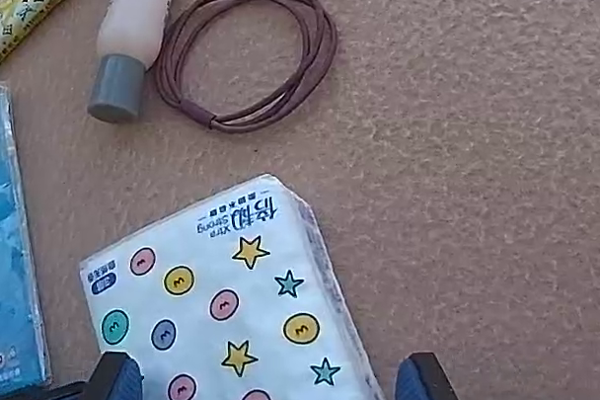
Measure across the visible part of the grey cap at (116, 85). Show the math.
Physical size: about 2.0 cm
Edge pixels: (111, 121), (122, 54)
Size in the image = sqrt((122 - 111)^2 + (121 - 54)^2) = 68 px
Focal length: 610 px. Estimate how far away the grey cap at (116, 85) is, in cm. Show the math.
Depth = focal length * physical size / size in the image = 610 * 2.0 / 68 = 17.9 cm
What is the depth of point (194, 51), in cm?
18.3
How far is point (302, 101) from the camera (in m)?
0.162
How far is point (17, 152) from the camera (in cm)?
19.7
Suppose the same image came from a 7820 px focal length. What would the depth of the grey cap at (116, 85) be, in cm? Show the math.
Depth = focal length * physical size / size in the image = 7820 * 2.0 / 68 = 230.0 cm
